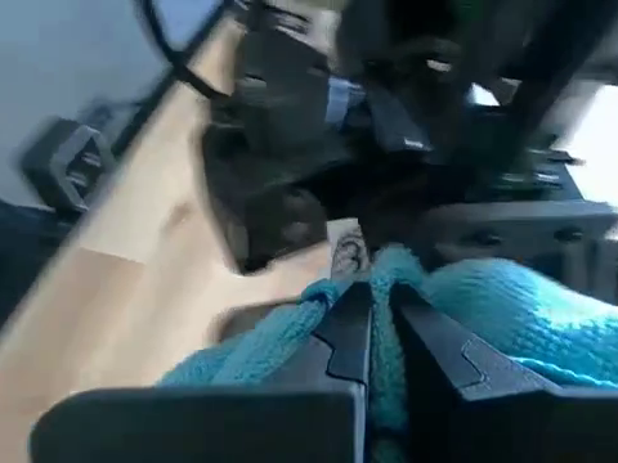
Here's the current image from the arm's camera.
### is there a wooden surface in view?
yes, there is

### For this image, determine the depth of the surface at (458, 358). [cm] A rough figure will do. Leave out the unit.
6

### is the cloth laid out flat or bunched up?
bunched up

### Straight-line distance, the microfiber cloth located at (541, 327) to the surface at (12, 423), in cm? A rough figure will do. Leave out the unit.
26

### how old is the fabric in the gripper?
can't tell how old the fabric is from a photo.

### Please report the distance between the lens and the surface at (12, 423). [cm] A rough figure will do. Leave out the unit.
23

